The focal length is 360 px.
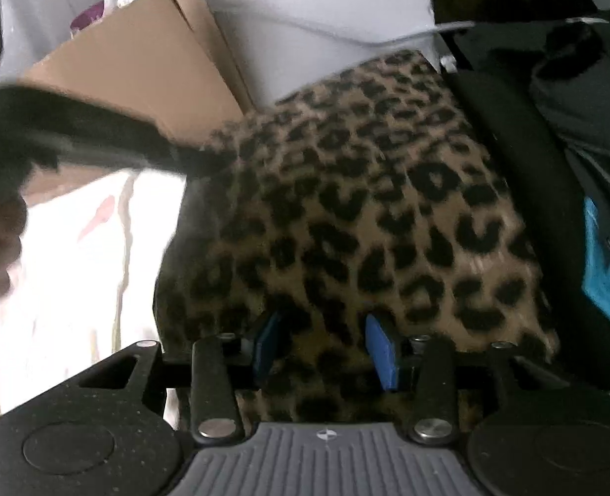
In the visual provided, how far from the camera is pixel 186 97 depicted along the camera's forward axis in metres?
0.350

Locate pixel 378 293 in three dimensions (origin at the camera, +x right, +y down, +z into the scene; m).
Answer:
(0.034, 0.021, 0.167)

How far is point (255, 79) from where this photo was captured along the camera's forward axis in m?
0.344

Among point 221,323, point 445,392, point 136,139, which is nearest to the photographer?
point 445,392

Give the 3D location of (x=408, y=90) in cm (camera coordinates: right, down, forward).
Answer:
(7.6, -11.7, 24.8)

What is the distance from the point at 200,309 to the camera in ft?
0.636

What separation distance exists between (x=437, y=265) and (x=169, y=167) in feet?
0.417

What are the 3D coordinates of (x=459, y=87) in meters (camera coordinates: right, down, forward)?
(0.130, -0.135, 0.271)

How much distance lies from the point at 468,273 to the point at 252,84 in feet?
0.963

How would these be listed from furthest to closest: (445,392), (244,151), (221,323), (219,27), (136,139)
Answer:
(219,27)
(244,151)
(221,323)
(136,139)
(445,392)

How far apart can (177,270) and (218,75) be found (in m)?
0.209

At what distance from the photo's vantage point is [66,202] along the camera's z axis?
1.383 feet

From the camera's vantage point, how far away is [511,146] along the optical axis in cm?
22.3

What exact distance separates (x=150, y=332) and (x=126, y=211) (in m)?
0.160

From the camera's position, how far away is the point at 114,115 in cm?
12.4

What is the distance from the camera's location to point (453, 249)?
16.6cm

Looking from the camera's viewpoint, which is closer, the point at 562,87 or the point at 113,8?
the point at 562,87

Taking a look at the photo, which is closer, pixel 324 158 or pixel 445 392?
pixel 445 392

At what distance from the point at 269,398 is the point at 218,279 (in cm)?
7.3

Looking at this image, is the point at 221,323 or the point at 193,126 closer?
the point at 221,323

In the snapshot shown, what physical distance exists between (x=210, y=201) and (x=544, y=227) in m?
0.210

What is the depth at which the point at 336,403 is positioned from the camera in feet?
0.484

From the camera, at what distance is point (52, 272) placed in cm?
32.3
